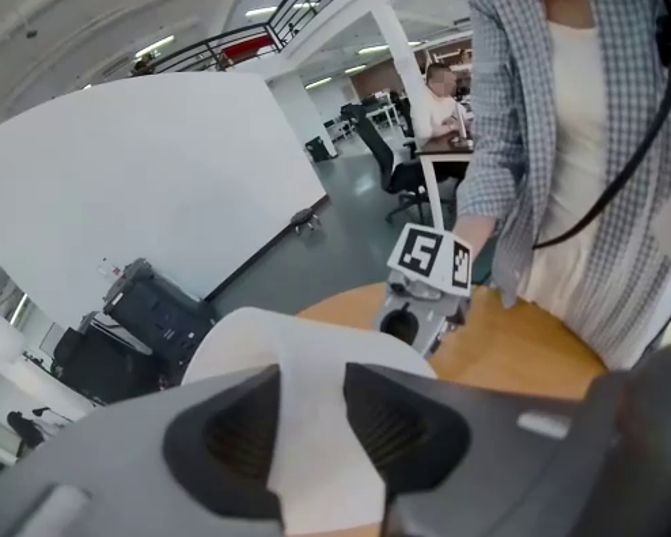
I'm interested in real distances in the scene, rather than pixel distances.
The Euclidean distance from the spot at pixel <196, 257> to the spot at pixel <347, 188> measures 2.29 m.
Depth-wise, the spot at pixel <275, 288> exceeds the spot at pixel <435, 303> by 1.68 m.
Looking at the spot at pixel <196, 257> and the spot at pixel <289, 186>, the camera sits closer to the spot at pixel <196, 257>.
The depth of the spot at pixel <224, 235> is 2.10 m.
